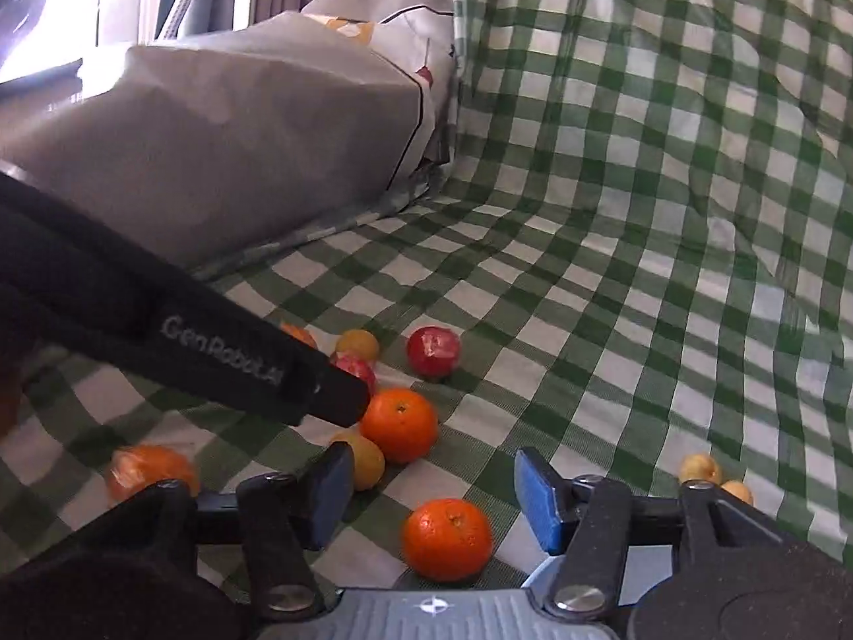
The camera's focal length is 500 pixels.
Pushing the orange at (x=446, y=542) to the small fruit at (x=435, y=348) moves it, in depth from the camera, farther
the orange at (x=446, y=542) is the destination; in depth from the camera, the green checked cloth at (x=691, y=231) goes closer
If the robot picked up the orange at (x=446, y=542), it would carry it to the green checked cloth at (x=691, y=231) by moving it to the right in the frame.
